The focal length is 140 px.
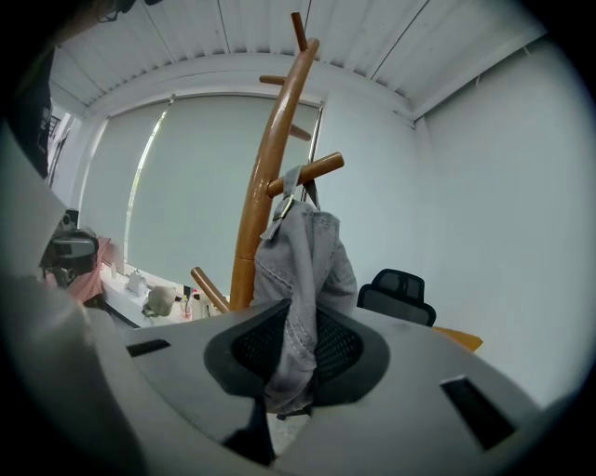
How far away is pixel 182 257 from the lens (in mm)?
1205

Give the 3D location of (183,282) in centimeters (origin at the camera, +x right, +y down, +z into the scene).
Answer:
(-121.6, 51.0, 121.0)

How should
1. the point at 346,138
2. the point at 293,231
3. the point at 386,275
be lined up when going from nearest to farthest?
1. the point at 293,231
2. the point at 386,275
3. the point at 346,138

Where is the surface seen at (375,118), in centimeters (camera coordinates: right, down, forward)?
(78.5, -117.9, 108.0)

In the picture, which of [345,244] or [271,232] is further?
[345,244]

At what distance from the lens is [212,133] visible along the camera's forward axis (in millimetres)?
1168

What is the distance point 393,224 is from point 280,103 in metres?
1.303

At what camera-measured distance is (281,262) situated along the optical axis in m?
0.115

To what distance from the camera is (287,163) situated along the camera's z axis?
1.276 metres

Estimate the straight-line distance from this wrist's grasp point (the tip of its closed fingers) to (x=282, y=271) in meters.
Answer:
0.024

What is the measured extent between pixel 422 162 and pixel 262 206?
6.223ft

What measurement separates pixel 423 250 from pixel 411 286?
0.712 meters

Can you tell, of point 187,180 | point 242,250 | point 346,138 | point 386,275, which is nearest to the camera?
point 242,250

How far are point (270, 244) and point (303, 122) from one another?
165.7cm

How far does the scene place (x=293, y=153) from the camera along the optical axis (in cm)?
127.7

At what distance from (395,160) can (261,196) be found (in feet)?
5.008

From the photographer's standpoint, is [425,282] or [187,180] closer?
[425,282]

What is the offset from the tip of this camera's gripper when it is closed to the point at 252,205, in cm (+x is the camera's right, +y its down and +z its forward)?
(-4.6, -8.6, 5.1)

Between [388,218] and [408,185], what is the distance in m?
0.442

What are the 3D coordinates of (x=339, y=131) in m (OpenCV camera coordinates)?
(0.355, -0.892, 1.035)

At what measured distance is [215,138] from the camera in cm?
117.6

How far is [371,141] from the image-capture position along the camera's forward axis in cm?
107.6

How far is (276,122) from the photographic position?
0.531 feet

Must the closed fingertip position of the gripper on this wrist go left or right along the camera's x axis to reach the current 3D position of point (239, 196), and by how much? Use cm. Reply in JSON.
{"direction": "left", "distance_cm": 54.5}

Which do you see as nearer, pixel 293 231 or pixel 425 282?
pixel 293 231

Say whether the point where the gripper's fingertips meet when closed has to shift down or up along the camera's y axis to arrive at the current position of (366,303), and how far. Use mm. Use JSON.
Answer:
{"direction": "down", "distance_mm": 473}

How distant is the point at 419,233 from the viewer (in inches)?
45.62
